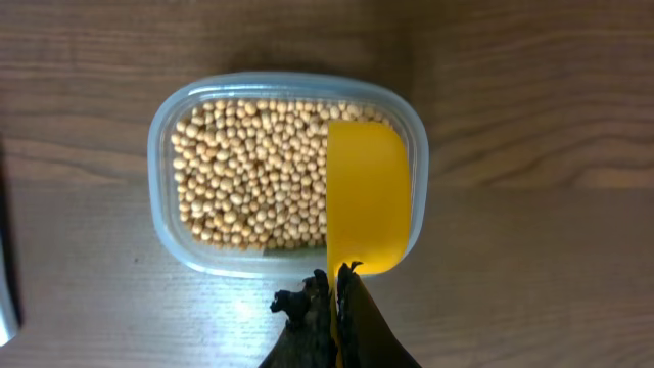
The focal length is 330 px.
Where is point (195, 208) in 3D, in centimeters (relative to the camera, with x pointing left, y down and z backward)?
(7.8, 1.6, -20.1)

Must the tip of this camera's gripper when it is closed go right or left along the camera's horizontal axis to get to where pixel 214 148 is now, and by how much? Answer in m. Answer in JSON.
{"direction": "left", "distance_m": 0.065}

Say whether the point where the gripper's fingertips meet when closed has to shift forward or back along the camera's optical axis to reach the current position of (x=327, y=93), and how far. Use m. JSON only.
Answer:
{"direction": "forward", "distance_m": 0.097}

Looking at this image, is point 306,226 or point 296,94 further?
point 306,226

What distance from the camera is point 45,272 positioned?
27.2 centimetres

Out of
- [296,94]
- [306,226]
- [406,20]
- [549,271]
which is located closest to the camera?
[296,94]

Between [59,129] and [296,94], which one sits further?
[59,129]

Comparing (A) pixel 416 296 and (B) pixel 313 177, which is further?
(A) pixel 416 296

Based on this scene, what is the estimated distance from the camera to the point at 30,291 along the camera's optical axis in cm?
27.5

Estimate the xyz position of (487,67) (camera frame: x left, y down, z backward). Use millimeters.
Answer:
(-127, -88, -254)

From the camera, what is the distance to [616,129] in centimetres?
26.8

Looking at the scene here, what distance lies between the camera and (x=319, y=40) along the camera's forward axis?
24.5cm

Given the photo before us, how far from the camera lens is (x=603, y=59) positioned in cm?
25.7

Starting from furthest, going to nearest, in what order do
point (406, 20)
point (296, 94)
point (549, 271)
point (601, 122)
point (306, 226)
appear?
point (549, 271), point (601, 122), point (406, 20), point (306, 226), point (296, 94)

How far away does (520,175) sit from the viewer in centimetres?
27.3

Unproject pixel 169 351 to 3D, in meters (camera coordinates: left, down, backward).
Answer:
(0.137, 0.150, -0.292)

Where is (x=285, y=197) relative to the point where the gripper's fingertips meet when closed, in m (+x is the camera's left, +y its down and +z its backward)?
(0.025, -0.025, -0.124)

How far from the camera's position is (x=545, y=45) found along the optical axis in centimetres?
25.3

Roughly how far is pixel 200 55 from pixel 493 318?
331 millimetres

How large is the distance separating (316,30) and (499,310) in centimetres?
28.5

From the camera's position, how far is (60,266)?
0.890ft

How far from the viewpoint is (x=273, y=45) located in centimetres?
24.4

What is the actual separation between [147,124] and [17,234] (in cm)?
14.2

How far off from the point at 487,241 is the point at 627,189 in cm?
12.6

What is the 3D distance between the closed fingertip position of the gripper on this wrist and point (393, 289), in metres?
0.21

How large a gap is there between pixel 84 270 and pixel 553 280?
1.327 ft

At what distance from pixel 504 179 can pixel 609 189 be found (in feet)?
0.31
